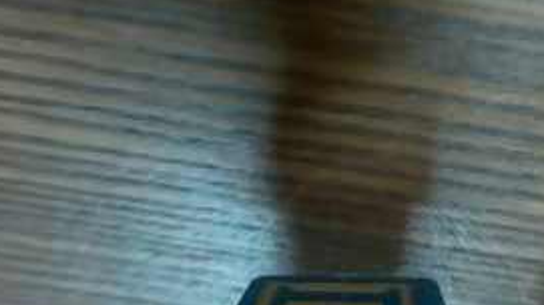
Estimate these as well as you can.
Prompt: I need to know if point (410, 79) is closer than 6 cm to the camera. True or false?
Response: False.

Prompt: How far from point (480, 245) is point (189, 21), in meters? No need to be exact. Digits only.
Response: 0.07

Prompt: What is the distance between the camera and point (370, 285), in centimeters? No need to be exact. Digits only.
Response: 10

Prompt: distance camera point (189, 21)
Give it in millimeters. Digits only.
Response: 104

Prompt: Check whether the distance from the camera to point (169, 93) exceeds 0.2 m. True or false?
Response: False.

